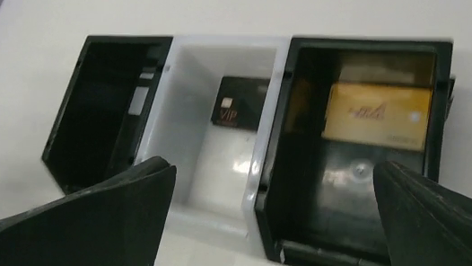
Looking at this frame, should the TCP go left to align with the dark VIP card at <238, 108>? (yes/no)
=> yes
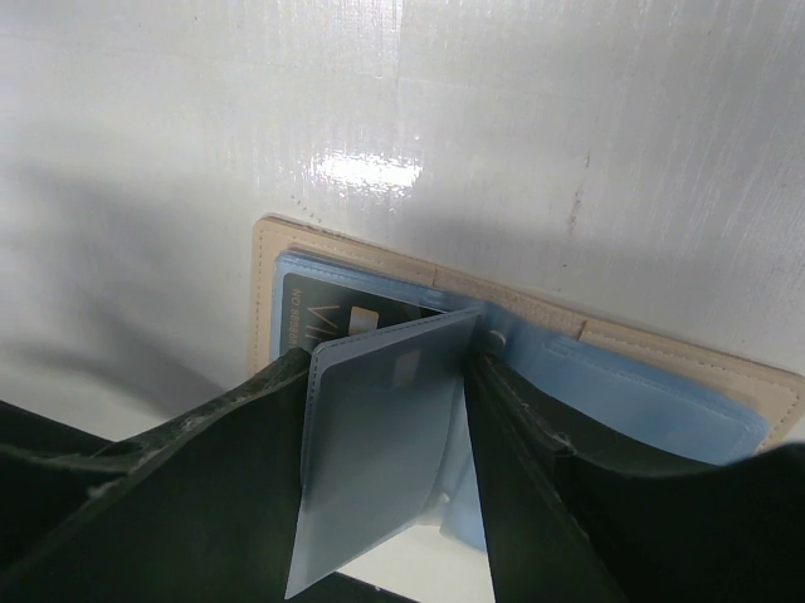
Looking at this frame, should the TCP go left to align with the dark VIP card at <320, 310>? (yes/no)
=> yes
